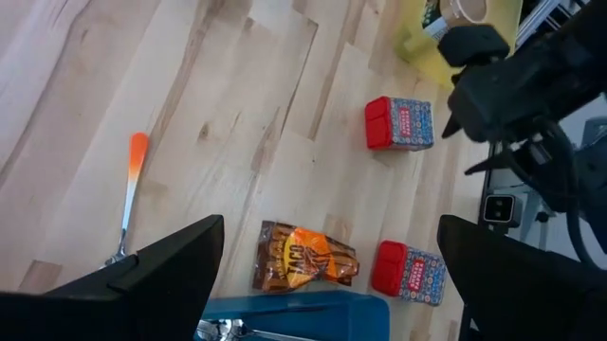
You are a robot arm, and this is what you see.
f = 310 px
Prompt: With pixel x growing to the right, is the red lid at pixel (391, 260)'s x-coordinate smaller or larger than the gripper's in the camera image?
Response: larger

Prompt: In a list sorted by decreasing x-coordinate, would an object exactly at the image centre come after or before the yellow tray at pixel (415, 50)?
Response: after

